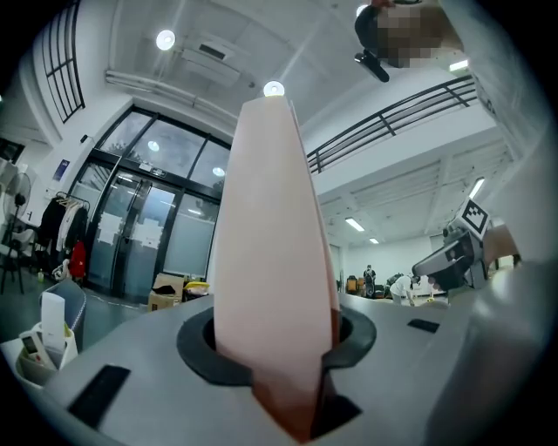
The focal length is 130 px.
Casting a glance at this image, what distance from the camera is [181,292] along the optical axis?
1720 millimetres

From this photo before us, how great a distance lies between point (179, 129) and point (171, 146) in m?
0.698

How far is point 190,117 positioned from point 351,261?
27.360 feet

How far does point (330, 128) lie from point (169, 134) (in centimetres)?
423.4

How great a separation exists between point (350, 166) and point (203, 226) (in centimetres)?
313.3

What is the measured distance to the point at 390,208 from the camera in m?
2.825

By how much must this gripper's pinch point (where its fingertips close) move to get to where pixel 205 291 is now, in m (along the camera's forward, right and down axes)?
(1.834, -1.199, 1.113)

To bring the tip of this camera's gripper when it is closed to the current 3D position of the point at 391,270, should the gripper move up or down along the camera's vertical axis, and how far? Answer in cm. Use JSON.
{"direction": "down", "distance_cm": 199.0}

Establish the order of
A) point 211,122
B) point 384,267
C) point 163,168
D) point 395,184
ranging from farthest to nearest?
1. point 384,267
2. point 211,122
3. point 163,168
4. point 395,184

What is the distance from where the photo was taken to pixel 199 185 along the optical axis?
2.785m

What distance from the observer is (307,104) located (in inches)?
110.71

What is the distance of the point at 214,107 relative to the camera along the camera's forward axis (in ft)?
8.638

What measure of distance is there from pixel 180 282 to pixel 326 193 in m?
3.025

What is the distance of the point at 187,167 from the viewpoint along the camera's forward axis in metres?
2.714

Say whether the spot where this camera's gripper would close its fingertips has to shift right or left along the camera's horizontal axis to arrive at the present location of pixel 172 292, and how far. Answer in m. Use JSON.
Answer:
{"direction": "left", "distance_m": 1.631}

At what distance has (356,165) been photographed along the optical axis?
179.6cm

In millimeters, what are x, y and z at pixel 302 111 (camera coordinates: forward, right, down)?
(3037, 772, -3220)

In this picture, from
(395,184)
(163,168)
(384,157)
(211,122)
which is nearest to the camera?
(384,157)

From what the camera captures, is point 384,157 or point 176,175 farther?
point 176,175

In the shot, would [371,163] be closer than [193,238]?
Yes

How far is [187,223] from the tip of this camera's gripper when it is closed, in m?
3.073

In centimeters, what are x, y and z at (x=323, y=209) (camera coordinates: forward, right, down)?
(332.1, 128.4, -36.6)

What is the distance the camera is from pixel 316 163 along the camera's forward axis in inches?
106.35

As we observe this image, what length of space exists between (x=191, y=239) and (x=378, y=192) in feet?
13.507

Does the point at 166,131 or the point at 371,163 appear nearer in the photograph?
the point at 371,163

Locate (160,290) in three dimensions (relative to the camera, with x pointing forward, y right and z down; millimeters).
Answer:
(1521, -1774, 1047)

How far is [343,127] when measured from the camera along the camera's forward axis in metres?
2.525
